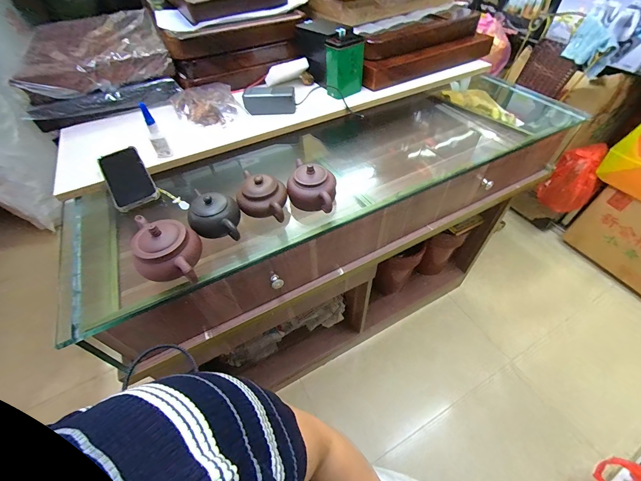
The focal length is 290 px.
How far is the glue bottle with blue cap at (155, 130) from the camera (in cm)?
62.8
